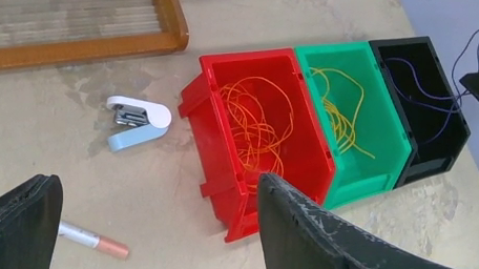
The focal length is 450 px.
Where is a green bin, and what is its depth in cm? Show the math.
Location: (368, 176)
Edge pixels: (343, 44), (371, 195)
Size in the image = √((371 − 343)² + (195 − 44)²) = 154 px
Physical size ≈ 18.1 cm
Depth = focal length × physical size / size in the image = 450 × 18.1 / 154 = 52.9 cm
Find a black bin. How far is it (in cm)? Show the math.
Location: (404, 55)
Edge pixels: (411, 38), (435, 174)
Size in the image = √((435 − 411)² + (174 − 38)²) = 138 px
Physical size ≈ 18.3 cm
Depth = focal length × physical size / size in the image = 450 × 18.3 / 138 = 59.7 cm
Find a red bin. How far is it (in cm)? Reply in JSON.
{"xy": [253, 68], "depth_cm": 48.1}
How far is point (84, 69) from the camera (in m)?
0.476
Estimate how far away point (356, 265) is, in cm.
7.4
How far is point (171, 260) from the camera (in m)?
0.446
